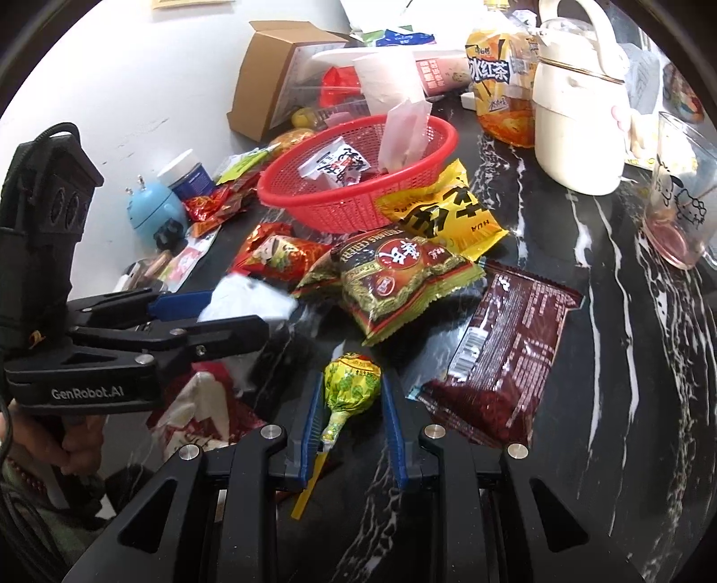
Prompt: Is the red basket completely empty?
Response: No, there are some packets in it.

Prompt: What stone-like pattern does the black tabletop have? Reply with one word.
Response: Marble

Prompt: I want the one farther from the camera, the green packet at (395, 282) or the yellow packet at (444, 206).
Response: The yellow packet.

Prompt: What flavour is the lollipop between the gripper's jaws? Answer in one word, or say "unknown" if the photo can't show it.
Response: Unknown

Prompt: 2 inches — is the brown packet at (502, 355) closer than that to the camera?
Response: No.

